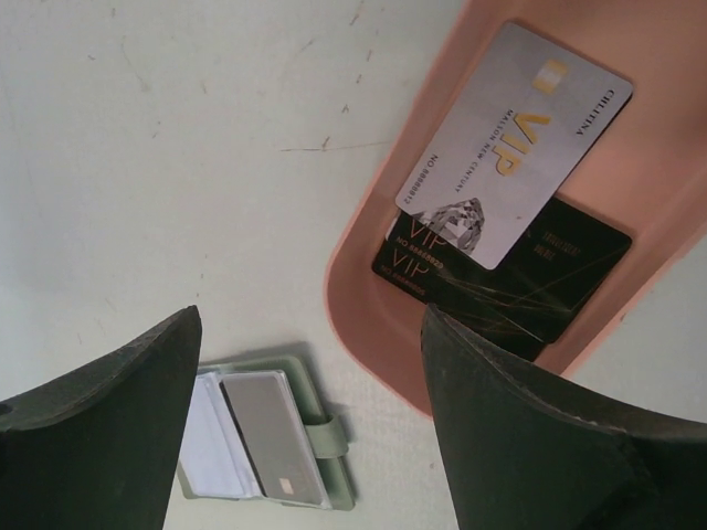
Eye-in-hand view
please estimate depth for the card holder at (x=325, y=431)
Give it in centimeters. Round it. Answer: The card holder at (x=325, y=431) sits about 28 centimeters away.
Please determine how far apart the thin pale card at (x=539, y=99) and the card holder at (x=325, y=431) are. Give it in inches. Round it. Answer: That's roughly 8 inches.
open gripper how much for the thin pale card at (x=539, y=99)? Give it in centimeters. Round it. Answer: Looks like 5 centimeters.
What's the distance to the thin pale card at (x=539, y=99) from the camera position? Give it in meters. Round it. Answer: I'd estimate 0.18 meters.
